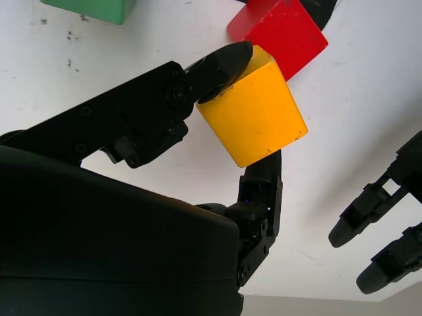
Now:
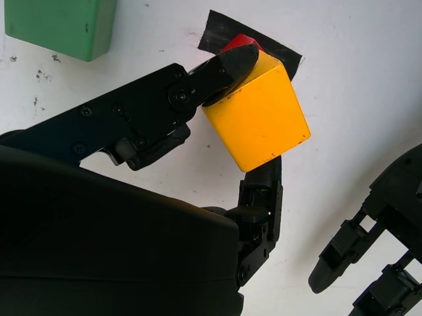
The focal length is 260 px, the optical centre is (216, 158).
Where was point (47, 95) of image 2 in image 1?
[79, 57]
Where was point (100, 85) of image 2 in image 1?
[129, 43]
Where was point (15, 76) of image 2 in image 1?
[47, 38]
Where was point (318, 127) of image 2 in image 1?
[352, 77]
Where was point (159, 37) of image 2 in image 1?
out of view
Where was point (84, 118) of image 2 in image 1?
on the gripper
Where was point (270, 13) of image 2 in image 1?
out of view
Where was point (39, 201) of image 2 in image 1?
on the gripper
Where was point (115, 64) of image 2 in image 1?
[143, 21]
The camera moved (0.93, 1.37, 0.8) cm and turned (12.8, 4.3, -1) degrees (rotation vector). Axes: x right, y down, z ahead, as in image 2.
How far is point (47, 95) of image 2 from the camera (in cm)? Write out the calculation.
Same point in image 1: (79, 57)
Lens distortion: small
Corrected for the turn = (79, 57) rotated by (-12.8, -4.3, 1) degrees = (64, 114)
Disparity in y = 114 - 95 = 19 px
Pixels from centre = 114 - 158 = -44 px
Depth = (focal length * move down - pixels from centre * move ahead) / disparity = (260 * 1.37 - (-44) * 0.8) / 19 = (356.2 - (-35.2)) / 19 = 391.4 / 19 = 20.6 cm
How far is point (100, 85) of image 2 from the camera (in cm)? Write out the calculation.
Same point in image 1: (129, 43)
Lens distortion: small
Corrected for the turn = (129, 43) rotated by (-12.8, -4.3, 1) degrees = (115, 104)
Disparity in y = 104 - 85 = 19 px
Pixels from centre = 104 - 158 = -54 px
Depth = (focal length * move down - pixels from centre * move ahead) / disparity = (260 * 1.37 - (-54) * 0.8) / 19 = (356.2 - (-43.2)) / 19 = 399.4 / 19 = 21.0 cm
